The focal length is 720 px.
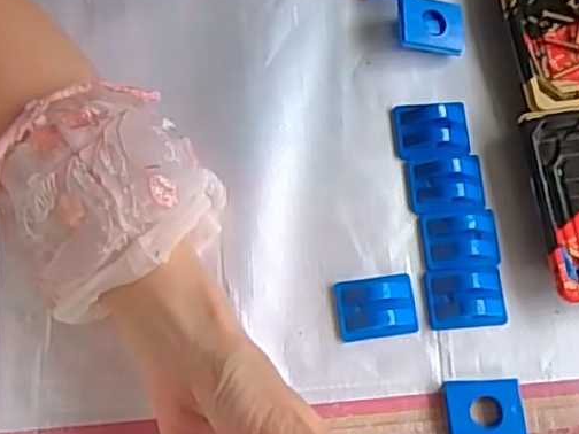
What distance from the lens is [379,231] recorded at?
421 millimetres

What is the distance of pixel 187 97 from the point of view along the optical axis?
42.8 centimetres

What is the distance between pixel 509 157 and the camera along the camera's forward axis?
43.4cm

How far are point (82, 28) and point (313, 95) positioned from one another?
0.477ft

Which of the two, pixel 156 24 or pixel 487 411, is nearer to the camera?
pixel 487 411

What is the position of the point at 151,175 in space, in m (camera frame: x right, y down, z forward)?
(-0.064, -0.020, 0.336)

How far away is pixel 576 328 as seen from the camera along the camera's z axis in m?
0.413

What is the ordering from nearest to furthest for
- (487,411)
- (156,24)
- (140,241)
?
(140,241) < (487,411) < (156,24)

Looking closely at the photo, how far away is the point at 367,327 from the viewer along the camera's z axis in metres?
0.397

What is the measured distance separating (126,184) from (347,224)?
0.141 m

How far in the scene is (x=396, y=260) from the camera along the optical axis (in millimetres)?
418

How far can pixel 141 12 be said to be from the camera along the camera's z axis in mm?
442

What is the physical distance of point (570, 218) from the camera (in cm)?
42.8

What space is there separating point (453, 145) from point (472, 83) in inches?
1.81

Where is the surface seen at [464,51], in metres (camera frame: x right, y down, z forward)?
(0.109, -0.104, 0.446)

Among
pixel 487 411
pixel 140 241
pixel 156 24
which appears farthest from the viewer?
pixel 156 24

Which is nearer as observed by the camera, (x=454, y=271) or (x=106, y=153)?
(x=106, y=153)

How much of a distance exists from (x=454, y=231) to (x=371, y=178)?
0.189ft

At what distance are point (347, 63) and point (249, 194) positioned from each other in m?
0.106

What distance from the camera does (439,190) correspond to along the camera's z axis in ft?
1.380

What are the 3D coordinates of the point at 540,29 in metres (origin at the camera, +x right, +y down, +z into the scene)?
(0.162, -0.121, 0.461)

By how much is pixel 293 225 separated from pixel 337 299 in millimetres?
49

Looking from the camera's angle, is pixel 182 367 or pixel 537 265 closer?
pixel 182 367
